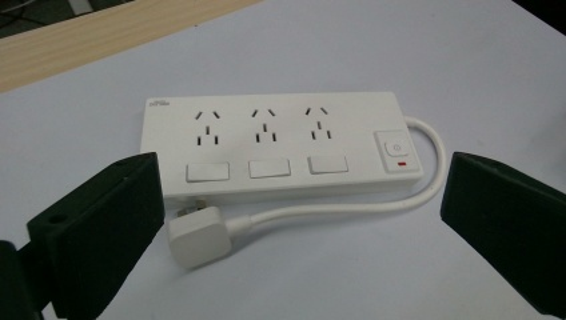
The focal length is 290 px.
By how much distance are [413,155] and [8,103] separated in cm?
33.6

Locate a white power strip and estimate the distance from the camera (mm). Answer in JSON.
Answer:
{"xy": [274, 143], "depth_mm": 222}

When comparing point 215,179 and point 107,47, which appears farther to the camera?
point 107,47

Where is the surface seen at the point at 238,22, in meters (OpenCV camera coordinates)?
(-0.049, -0.152, 0.318)

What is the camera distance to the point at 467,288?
21.1 centimetres

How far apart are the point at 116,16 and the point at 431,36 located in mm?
359

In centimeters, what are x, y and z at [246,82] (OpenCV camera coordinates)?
(-3.6, -7.6, 27.9)

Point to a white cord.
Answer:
(373, 208)

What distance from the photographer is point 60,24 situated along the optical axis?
30.5 cm

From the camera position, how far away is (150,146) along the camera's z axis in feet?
0.691

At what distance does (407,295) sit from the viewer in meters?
0.204

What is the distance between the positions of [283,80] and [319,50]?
0.199ft

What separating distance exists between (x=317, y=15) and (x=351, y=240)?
0.851 ft

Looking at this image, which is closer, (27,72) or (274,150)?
(274,150)

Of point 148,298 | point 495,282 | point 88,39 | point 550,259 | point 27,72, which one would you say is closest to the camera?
point 550,259

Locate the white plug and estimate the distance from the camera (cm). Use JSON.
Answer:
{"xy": [199, 235], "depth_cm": 17.8}

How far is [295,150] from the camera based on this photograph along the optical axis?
0.221m

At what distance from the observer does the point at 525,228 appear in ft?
0.228

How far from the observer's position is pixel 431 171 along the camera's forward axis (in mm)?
252

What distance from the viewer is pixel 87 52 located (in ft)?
0.950
